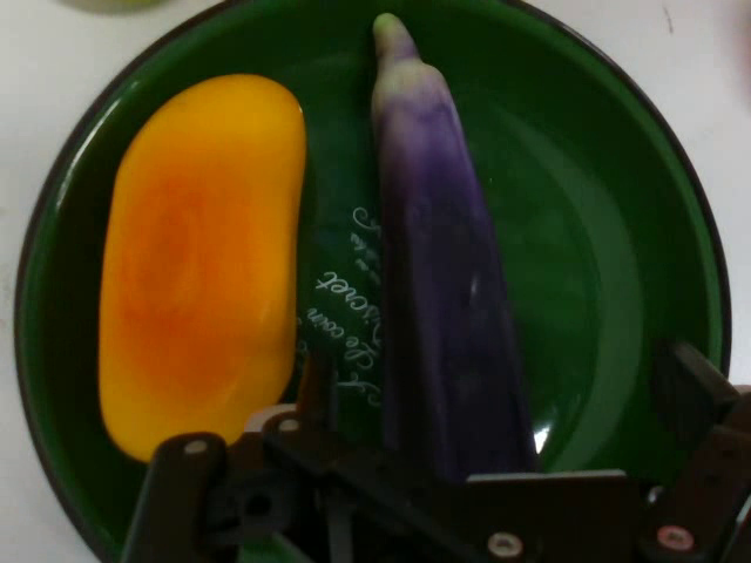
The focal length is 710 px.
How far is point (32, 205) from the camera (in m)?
0.257
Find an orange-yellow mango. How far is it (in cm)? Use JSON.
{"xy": [198, 259], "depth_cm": 21.4}
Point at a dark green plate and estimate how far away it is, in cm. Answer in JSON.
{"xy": [609, 235], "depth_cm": 26.7}
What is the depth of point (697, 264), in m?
0.257
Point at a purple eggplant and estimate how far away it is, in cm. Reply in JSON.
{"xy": [445, 293], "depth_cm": 21.2}
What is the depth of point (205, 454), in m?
0.125
